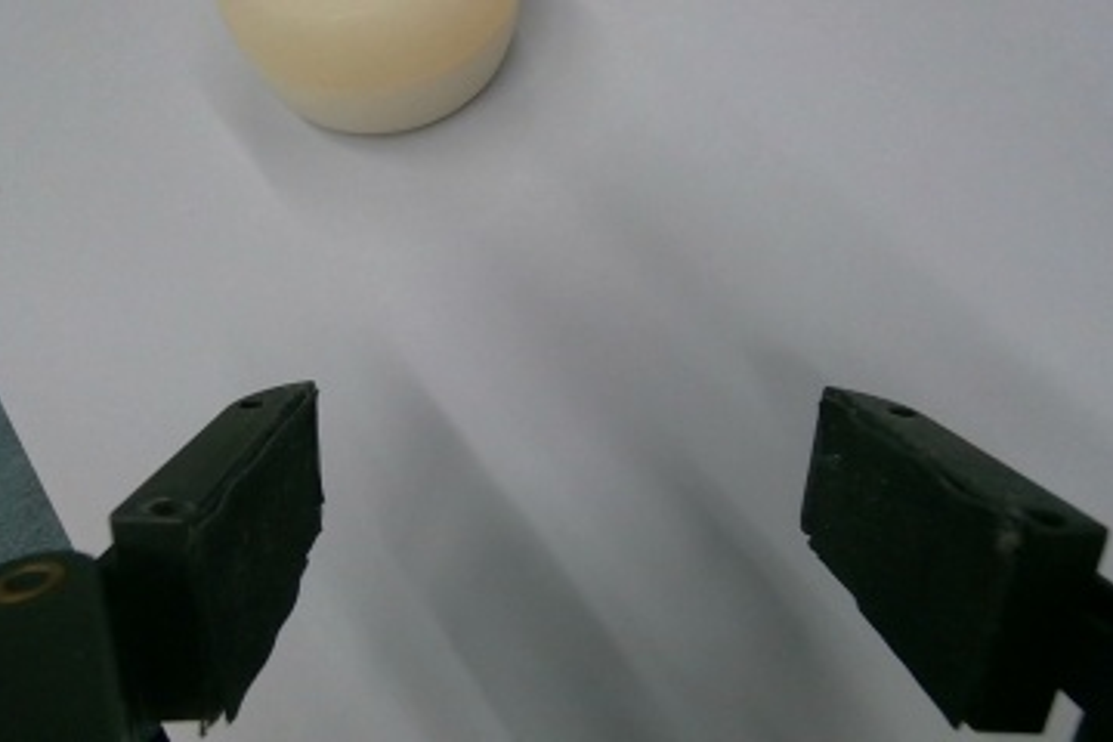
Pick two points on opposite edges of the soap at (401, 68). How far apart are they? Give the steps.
True size ≈ 5.1 cm
Opposite edges: (258, 68), (496, 68)
Apparent size = 496 − 258 = 238 px
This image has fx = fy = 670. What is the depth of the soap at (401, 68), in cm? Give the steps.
Distance from the camera = focal length × true size ÷ apparent size = 670 × 5.1 ÷ 238 = 14.4 cm
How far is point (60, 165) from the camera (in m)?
0.167
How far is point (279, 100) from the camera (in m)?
0.165
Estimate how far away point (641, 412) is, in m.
0.129
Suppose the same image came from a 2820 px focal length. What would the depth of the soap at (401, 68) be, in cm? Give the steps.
Distance from the camera = focal length × true size ÷ apparent size = 2820 × 5.1 ÷ 238 = 60.4 cm
